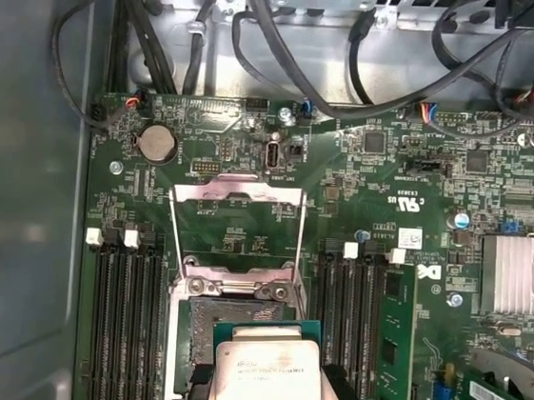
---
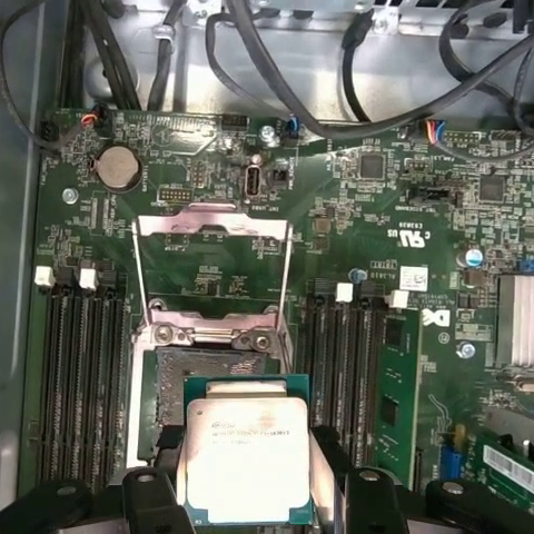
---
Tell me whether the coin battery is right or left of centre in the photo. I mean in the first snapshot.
left

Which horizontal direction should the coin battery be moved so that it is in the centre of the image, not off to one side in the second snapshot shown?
right

